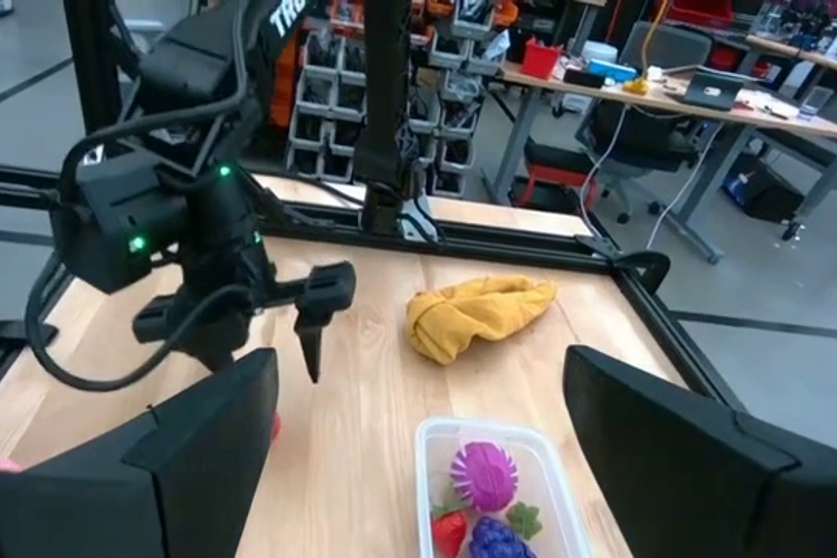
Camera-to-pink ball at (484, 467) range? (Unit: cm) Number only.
40.3
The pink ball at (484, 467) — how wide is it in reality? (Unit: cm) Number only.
5.2
